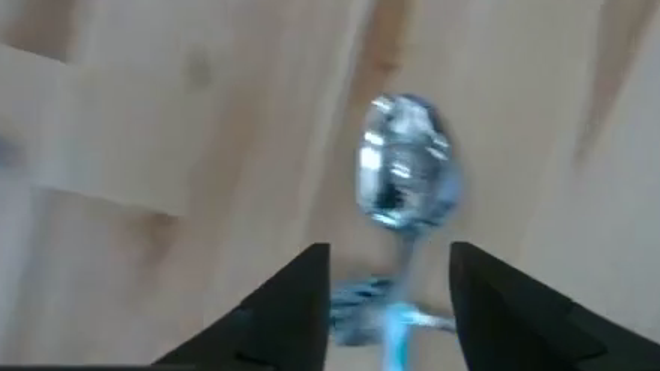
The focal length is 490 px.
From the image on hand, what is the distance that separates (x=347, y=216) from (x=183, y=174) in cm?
5.9

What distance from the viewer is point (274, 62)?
0.17 metres

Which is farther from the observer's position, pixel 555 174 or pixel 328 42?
pixel 555 174

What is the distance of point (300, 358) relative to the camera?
0.07 metres

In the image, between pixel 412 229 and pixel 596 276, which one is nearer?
pixel 412 229

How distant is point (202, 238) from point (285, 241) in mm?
28

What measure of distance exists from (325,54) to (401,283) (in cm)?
9.0

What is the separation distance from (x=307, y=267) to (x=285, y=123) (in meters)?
0.09

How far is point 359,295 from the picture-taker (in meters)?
0.18

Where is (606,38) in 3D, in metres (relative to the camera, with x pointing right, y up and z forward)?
(0.114, 0.061, 0.193)

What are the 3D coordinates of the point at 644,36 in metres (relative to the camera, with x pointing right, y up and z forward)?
(0.133, 0.063, 0.198)

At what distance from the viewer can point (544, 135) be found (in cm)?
19.3

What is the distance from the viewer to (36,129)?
152 millimetres

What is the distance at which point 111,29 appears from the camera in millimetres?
153

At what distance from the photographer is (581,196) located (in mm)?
201

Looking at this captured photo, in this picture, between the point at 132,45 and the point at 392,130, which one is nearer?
the point at 132,45

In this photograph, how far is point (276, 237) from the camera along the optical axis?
174 mm

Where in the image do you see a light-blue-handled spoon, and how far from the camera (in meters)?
(403, 208), 0.183 meters
